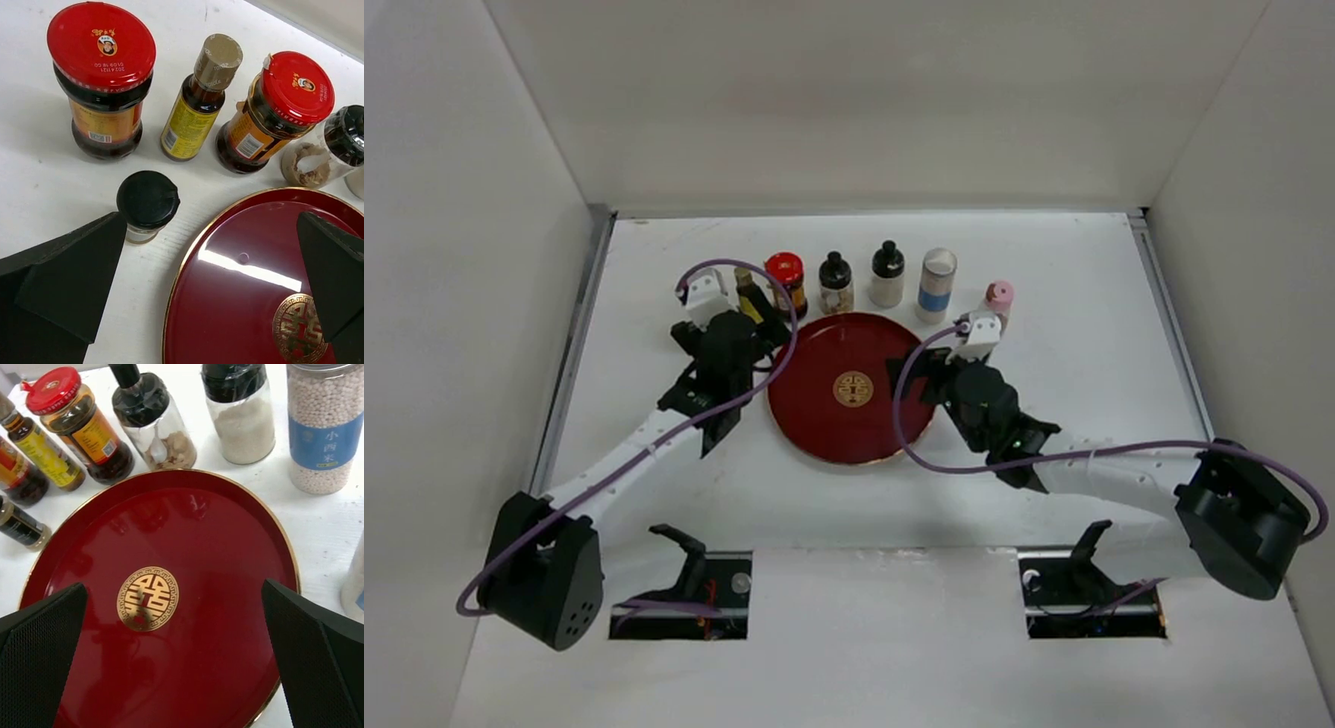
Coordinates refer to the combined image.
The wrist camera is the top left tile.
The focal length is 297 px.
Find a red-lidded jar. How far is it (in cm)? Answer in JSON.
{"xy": [101, 76], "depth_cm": 18.0}
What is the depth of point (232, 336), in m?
0.286
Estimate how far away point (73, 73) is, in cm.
17.7
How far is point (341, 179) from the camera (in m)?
0.395
